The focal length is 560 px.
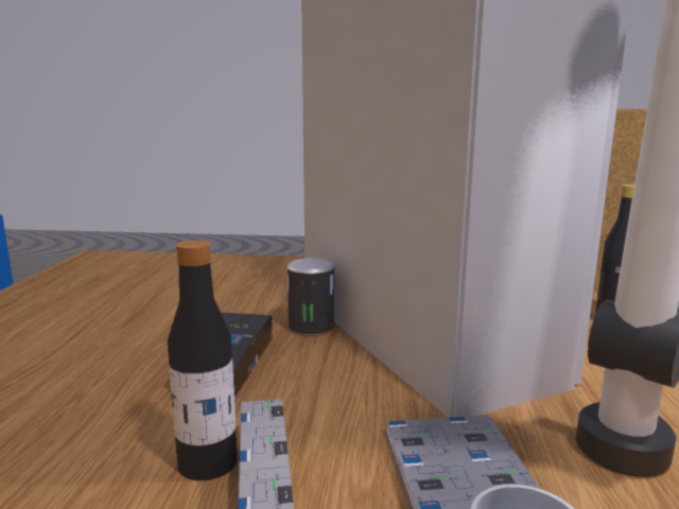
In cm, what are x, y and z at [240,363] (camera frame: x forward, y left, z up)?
(71.7, 12.7, -13.9)

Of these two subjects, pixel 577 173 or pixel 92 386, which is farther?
pixel 92 386

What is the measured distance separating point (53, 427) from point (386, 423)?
37.6 centimetres

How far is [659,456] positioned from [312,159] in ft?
2.14

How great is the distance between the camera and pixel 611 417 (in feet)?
1.88

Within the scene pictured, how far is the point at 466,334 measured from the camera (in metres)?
0.63

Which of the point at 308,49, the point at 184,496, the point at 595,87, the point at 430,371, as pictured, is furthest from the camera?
the point at 308,49

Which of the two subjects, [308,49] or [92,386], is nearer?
[92,386]

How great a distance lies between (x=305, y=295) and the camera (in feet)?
2.84

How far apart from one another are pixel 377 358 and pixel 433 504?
322 mm

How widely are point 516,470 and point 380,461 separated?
0.13 m

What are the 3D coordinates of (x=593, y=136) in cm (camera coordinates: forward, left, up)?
(63.4, -28.7, 13.4)

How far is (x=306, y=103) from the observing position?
0.95 meters

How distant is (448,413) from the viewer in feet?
2.16

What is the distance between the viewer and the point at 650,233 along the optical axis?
1.717 ft

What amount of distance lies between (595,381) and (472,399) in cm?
20.8

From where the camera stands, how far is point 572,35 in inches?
23.12

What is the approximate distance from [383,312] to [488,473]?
0.938ft

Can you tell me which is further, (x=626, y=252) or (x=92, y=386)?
(x=92, y=386)

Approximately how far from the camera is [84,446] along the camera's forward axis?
1.972ft

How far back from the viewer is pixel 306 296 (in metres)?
0.86

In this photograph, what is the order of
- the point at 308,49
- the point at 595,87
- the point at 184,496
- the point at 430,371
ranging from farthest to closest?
the point at 308,49 > the point at 430,371 > the point at 595,87 > the point at 184,496

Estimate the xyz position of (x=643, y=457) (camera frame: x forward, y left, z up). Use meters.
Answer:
(0.547, -0.296, -0.198)
